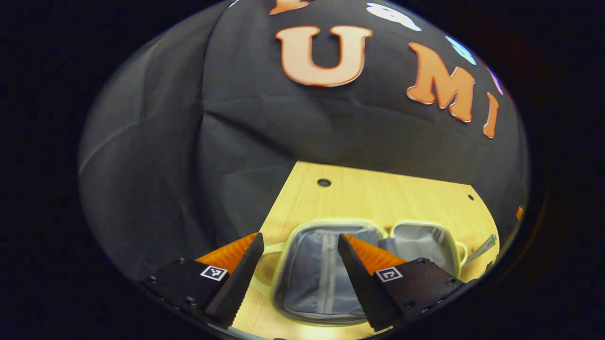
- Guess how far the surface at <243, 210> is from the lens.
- 75.7 centimetres or so.
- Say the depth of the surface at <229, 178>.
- Approximately 66.6 centimetres.
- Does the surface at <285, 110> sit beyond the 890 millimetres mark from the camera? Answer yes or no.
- no
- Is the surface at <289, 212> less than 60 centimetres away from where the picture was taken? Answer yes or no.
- yes
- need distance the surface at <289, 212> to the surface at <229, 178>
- 41.9 centimetres or so.
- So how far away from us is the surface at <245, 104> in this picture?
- That's 50.7 centimetres.
